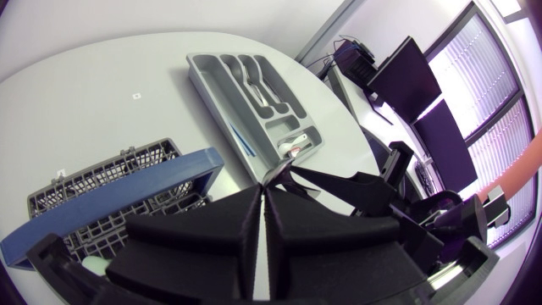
In this photo, does the spot at (151, 41) lie less than 200 mm from the point the shot was taken from? Answer yes or no.
No.
In this photo, does the spot at (345, 53) lie less than 2400 mm from the point the shot was taken from? Answer yes or no.
Yes.
In this photo, does the organizer @ (203, 85) lie less than 230 mm from the point the shot was taken from? Answer yes or no.
No.
In this photo, does the spot at (237, 21) lie less than 300 mm from the point the shot was taken from? Answer yes or no.
No.
In this photo, does the spot at (203, 100) lie less than 200 mm from the point the shot was taken from? Answer yes or no.
No.
In this photo, does the spot at (328, 169) lie less than 300 mm from the point the shot was taken from? Answer yes or no.
No.
